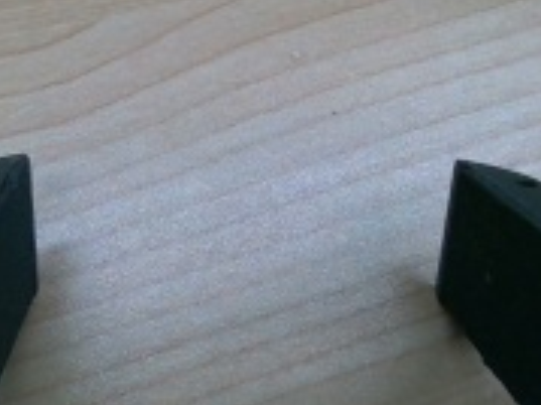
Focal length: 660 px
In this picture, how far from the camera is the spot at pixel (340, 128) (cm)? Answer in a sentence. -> The spot at pixel (340, 128) sits about 13.0 cm away.
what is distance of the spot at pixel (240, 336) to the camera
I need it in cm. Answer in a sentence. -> The camera is 11.1 cm from the spot at pixel (240, 336).
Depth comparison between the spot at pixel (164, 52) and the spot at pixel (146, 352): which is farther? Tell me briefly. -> Looks like the spot at pixel (164, 52).
